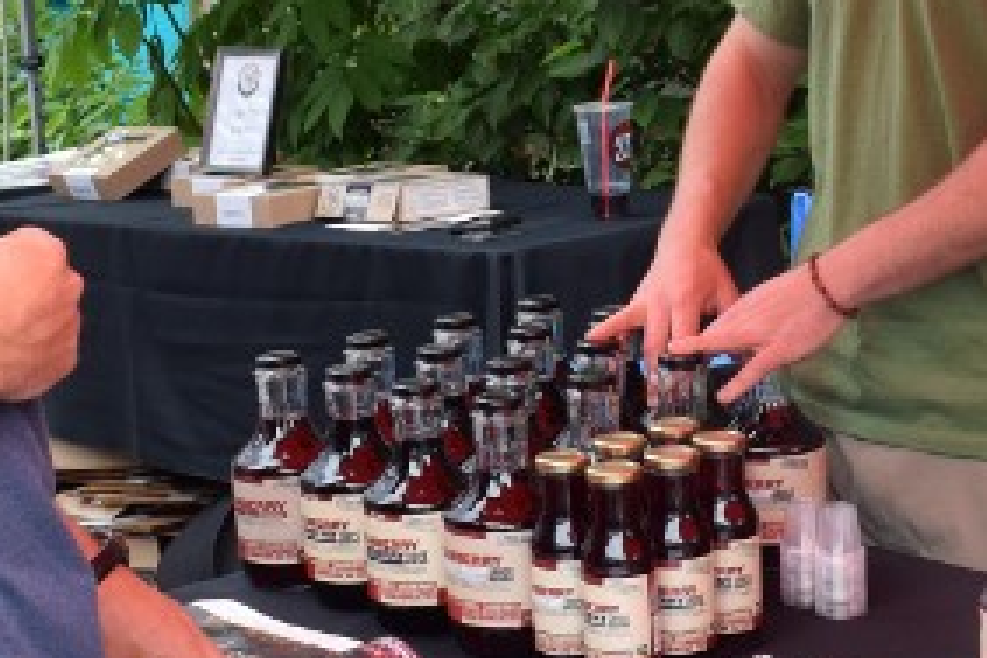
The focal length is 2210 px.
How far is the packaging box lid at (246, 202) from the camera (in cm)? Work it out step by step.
Endpoints: (189, 204), (318, 204)
Physical span: about 23.8 cm
Apparent span = 318 - 189 = 129 px
Depth = focal length * physical span / apparent span = 2210 * 23.8 / 129 = 407.7 cm
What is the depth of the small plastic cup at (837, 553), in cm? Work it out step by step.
Endpoints: (841, 500), (840, 621)
Physical span: about 10.3 cm
Apparent span = sqrt((841 - 840)^2 + (621 - 500)^2) = 121 px
Depth = focal length * physical span / apparent span = 2210 * 10.3 / 121 = 188.1 cm
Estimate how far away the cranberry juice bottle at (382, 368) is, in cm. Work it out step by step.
Endpoints: (346, 336), (394, 441)
Physical span: about 10.3 cm
Apparent span = sqrt((394 - 346)^2 + (441 - 336)^2) = 115 px
Depth = focal length * physical span / apparent span = 2210 * 10.3 / 115 = 197.9 cm
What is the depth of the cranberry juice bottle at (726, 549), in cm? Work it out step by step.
Endpoints: (722, 429), (744, 638)
Physical span: about 17.0 cm
Apparent span = sqrt((744 - 722)^2 + (638 - 429)^2) = 210 px
Depth = focal length * physical span / apparent span = 2210 * 17.0 / 210 = 178.9 cm
